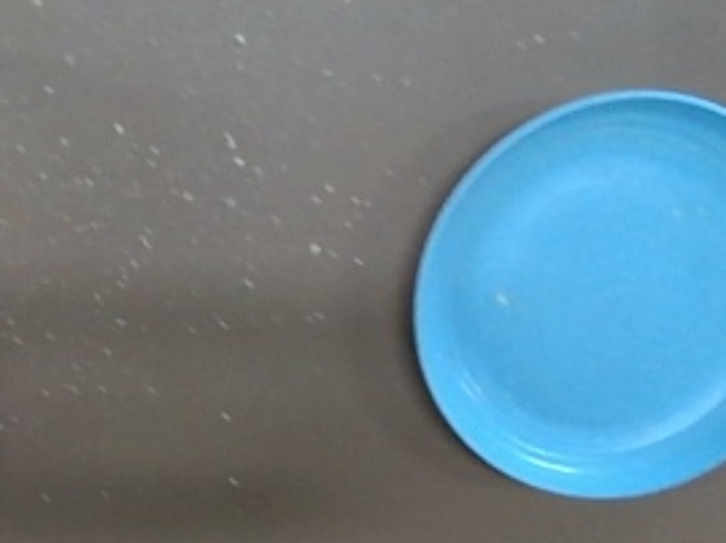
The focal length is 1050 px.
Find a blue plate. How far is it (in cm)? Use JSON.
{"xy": [624, 268], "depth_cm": 51.3}
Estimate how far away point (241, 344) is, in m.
0.531
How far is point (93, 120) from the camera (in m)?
0.498
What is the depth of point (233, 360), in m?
0.534
